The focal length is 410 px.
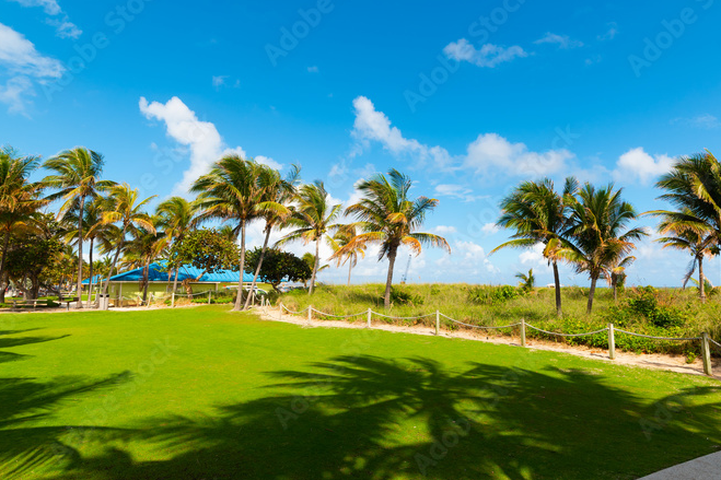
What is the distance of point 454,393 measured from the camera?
754 centimetres

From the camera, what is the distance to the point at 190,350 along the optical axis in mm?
12158

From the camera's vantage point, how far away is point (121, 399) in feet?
23.5

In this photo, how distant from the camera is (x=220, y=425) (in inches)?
232

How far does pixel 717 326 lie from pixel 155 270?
4501cm

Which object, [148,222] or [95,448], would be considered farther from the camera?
[148,222]

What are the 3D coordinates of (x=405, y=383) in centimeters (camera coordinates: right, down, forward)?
(96, 287, 831)

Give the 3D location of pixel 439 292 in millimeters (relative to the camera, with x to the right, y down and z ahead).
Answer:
(5552, 3551, 27772)

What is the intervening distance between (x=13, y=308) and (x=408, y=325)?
28.9m

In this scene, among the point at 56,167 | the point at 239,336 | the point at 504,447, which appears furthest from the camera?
the point at 56,167

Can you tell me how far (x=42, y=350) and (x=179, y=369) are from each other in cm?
524

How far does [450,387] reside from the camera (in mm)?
7956

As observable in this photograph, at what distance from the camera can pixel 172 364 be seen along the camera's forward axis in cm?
1007

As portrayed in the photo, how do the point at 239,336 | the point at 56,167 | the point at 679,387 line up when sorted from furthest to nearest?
1. the point at 56,167
2. the point at 239,336
3. the point at 679,387

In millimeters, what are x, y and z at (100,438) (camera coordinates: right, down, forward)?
(-3117, 2404, 5362)

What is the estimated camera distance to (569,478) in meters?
4.15

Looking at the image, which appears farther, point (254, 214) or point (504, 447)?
point (254, 214)

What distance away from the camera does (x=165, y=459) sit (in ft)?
15.6

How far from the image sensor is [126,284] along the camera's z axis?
53637 millimetres

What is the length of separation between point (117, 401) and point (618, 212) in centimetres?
2057

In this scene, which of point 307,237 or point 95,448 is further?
point 307,237

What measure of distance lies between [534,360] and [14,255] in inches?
1532

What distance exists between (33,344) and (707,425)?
16.4 m
